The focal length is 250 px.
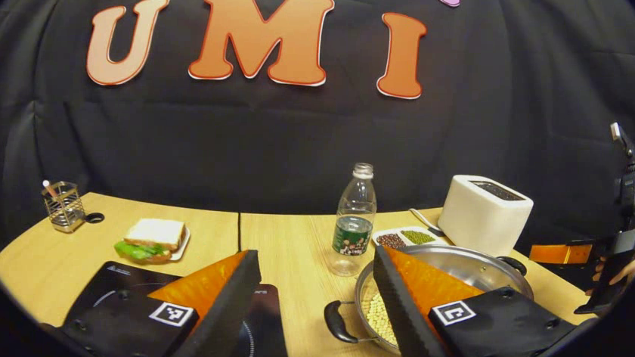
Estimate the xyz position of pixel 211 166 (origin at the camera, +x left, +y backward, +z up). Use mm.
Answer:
(286, -607, 31)

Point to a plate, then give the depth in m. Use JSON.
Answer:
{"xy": [181, 249], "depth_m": 0.399}

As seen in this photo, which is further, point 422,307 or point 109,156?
point 109,156

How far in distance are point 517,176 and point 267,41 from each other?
1.265m

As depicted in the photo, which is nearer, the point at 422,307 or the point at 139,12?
the point at 422,307

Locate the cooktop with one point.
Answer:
[111,287]

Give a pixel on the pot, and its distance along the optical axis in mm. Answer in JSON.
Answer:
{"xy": [485, 265], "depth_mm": 321}

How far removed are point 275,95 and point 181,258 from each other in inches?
18.72

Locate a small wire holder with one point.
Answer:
(64, 206)

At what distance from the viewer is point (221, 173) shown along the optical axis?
620 mm

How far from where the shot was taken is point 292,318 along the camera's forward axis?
0.991ft

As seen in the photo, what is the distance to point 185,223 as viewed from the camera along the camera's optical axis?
50.7 centimetres

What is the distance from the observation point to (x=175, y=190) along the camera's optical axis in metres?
0.612

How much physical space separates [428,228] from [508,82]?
778 mm

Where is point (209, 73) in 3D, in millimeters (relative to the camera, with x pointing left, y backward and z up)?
(276, -512, 292)

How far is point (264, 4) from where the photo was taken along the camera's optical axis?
46.6cm

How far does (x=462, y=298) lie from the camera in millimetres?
82

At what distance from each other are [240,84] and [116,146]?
0.443 meters

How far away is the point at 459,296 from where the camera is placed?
8.5 centimetres

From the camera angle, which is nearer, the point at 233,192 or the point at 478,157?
the point at 233,192

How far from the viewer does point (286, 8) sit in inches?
18.70
